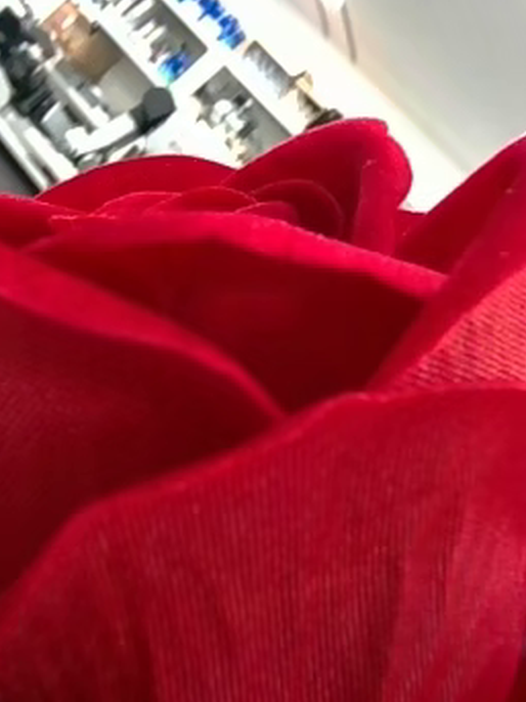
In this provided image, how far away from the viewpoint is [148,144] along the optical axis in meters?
2.440

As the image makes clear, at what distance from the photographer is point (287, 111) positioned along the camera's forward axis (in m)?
6.262

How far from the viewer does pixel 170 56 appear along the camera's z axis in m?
6.479

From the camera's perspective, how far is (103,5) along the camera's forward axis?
657.0cm

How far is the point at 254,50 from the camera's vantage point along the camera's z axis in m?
6.374
